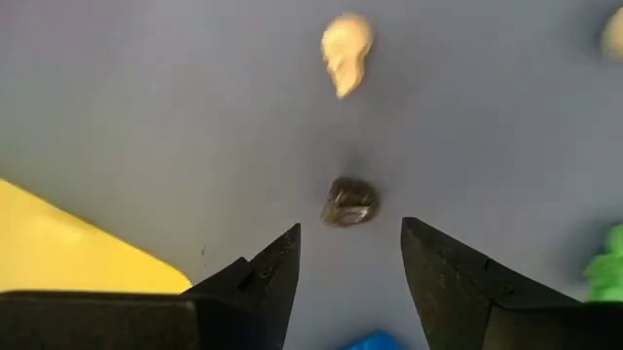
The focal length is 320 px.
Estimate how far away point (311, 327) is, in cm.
16.3
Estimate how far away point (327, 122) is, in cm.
12.2
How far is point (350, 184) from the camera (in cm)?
12.8
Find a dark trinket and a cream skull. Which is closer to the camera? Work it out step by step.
Dark trinket: pixel (348, 202), depth ≈ 12.3 cm
Cream skull: pixel (347, 48), depth ≈ 9.9 cm
Compare the depths: 9.9 < 12.3
Closer to the camera: cream skull
